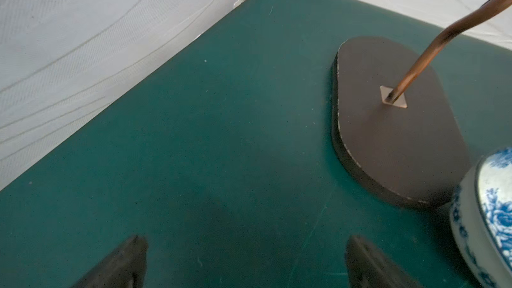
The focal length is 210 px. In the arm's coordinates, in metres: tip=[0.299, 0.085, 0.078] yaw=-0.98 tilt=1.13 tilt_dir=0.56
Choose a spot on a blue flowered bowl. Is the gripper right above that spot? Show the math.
Blue flowered bowl: at (492, 223)
Going straight down, the gripper lands at: (241, 268)
Gap right in the image ≈ 0.138 m
Gap up in the image ≈ 0.015 m
Image right, in the arm's axes = (cos(yaw), sin(yaw)) = (cos(-0.98), sin(-0.98)) = (0.557, -0.830)
Image up, in the arm's axes = (-sin(yaw), cos(yaw)) = (0.830, 0.557)
Move = gap right × image right + gap up × image up = 0.138 × (0.557, -0.830) + 0.015 × (0.830, 0.557) = (0.089, -0.106) m
Target = tip + move = (0.299, 0.085) + (0.089, -0.106) = (0.388, -0.021) m
Distance to move = √(0.089² + (-0.106)²) = 0.138 m
Lined up (within 0.02 m)? 0.138 ≥ 0.02, so no
